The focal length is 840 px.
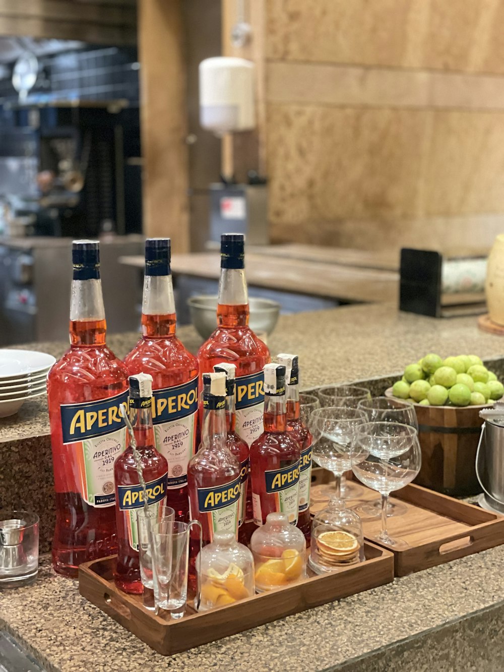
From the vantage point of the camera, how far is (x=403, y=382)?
1.61 metres

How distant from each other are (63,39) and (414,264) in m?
4.57

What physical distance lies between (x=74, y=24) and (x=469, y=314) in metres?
4.70

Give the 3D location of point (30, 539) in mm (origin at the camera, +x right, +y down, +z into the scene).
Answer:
(-308, 283, 1174)

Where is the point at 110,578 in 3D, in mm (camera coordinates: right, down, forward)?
(-188, 323, 1120)

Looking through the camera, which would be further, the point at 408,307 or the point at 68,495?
the point at 408,307

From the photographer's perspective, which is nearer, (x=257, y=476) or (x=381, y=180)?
(x=257, y=476)

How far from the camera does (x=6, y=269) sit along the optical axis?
5832 mm

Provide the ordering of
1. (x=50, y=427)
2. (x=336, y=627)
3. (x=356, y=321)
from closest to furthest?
(x=336, y=627) < (x=50, y=427) < (x=356, y=321)

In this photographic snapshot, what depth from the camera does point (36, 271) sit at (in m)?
5.57

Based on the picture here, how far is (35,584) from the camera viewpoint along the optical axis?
3.87 feet

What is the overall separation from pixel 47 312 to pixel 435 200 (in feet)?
9.52

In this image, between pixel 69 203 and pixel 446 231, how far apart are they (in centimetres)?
280

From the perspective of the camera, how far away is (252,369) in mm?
1175

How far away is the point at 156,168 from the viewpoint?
6262 mm

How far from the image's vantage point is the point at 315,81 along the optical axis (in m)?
5.39

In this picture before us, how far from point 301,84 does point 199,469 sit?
4.65 meters

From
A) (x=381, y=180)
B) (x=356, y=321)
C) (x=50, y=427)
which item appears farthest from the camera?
(x=381, y=180)

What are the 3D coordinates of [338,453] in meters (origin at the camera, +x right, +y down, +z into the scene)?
(0.14, 0.18, 1.32)

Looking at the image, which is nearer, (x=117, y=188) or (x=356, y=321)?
(x=356, y=321)

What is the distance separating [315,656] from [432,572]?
303 millimetres

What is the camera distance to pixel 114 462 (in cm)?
110

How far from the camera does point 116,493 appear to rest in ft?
3.51
